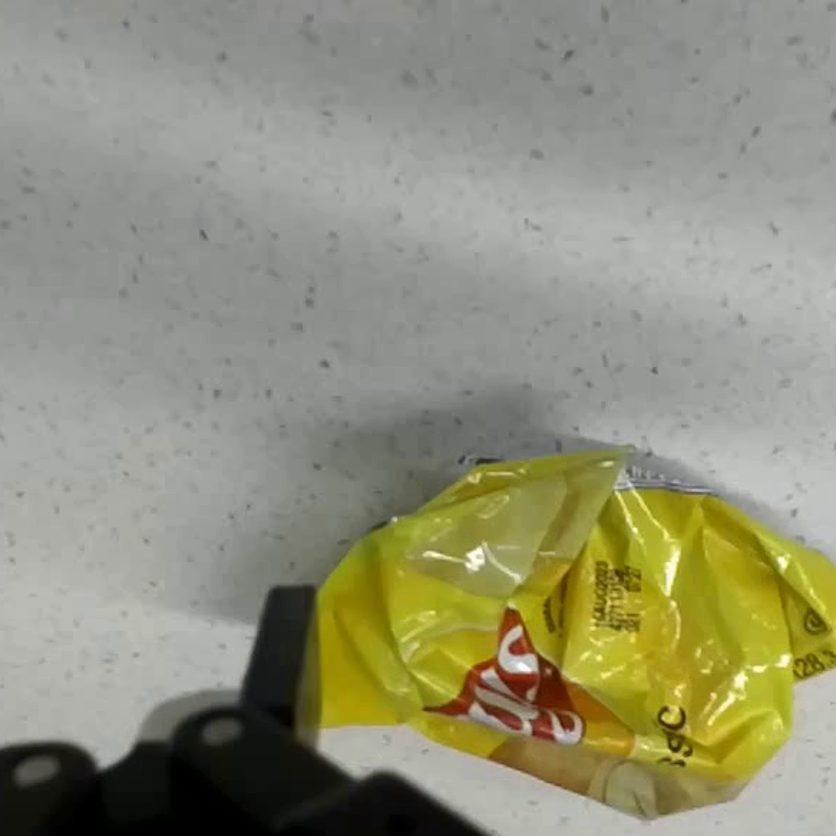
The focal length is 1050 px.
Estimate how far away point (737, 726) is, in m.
0.276
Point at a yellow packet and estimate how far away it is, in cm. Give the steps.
Location: (610, 646)
Endpoints: (346, 556), (806, 678)
Span in pixels = √((806 - 346)² + (678 - 556)²) = 476 px
True span ≈ 12.5 cm
Depth = focal length · true span / span in pixels = 1050 · 12.5 / 476 = 27.6 cm
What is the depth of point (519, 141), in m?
0.226
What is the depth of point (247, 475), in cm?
28.4
